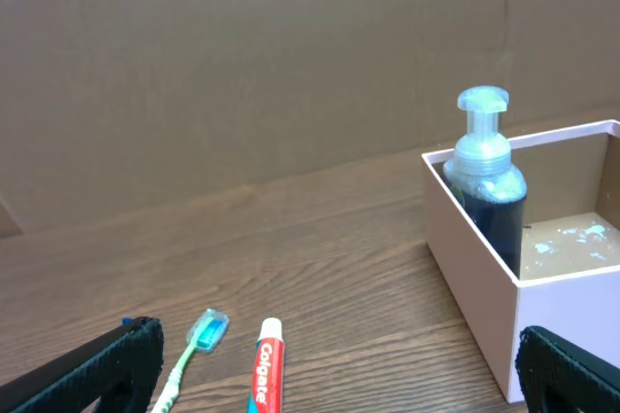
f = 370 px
is the gripper right of the red Colgate toothpaste tube
True or false?
true
How far does the red Colgate toothpaste tube lie from the point of view of this shot? Answer in a sentence.
From the look of it, the red Colgate toothpaste tube is 0.269 metres from the camera.
How far must the end effector move forward until its tips are level with the blue bottle? Answer in a sentence.
Projected onto the approach axis, the distance from the fingertips to the blue bottle comes to 0.184 metres.
so is the blue bottle left of the tool tip or what
True or false?
false
Am I supposed to move up or down in my camera frame to point at the red Colgate toothpaste tube? Answer in a sentence.
In this camera frame, the fingers aim at the red Colgate toothpaste tube once they move down.
